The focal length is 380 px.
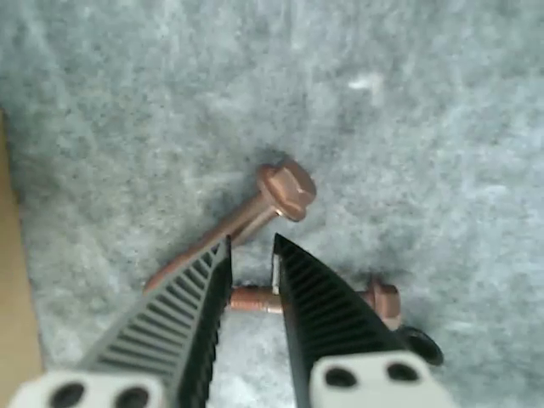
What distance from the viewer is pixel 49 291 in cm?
14.9

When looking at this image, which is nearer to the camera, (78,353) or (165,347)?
(165,347)

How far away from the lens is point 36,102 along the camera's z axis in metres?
0.120

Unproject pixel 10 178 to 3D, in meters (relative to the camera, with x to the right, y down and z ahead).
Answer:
(-0.089, -0.009, 0.131)

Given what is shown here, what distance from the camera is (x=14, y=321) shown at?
141 mm

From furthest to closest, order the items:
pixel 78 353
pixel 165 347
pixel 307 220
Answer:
pixel 78 353 → pixel 307 220 → pixel 165 347

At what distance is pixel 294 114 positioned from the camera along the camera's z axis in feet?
0.385

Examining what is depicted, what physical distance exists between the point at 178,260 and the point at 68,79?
6.7cm

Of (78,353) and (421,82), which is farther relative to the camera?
(78,353)

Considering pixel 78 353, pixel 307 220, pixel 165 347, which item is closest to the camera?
pixel 165 347

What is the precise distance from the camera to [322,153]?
0.122 meters

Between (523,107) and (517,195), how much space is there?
0.092ft

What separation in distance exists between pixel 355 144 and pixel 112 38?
7.9cm

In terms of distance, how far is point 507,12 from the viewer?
104 mm

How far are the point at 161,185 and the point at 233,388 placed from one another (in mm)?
93

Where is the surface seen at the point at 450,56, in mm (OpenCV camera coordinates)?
(51, -42, 109)

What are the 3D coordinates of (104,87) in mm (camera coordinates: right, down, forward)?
(-51, -36, 117)

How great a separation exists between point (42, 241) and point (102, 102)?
5.9 cm

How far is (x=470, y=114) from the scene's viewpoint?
0.377ft

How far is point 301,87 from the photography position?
0.114 metres

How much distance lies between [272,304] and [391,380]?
7.1cm

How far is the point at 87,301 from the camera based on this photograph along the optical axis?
149mm

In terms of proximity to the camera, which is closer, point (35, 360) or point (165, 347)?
point (165, 347)
